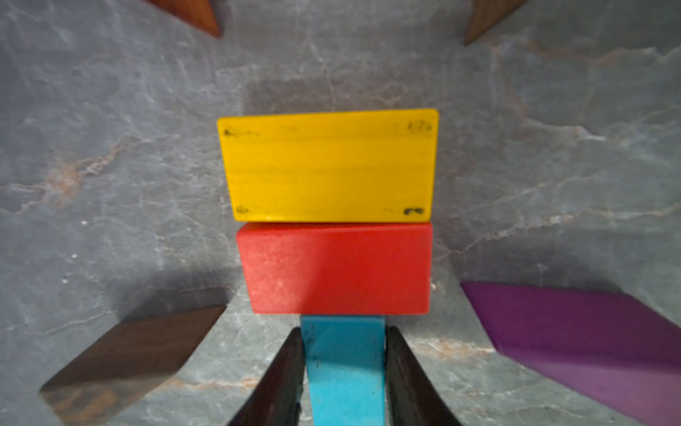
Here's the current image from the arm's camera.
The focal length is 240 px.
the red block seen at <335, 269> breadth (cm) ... 3
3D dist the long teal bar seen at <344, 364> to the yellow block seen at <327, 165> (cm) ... 7
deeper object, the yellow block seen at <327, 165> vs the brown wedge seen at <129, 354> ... brown wedge
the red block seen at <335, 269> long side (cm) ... 6
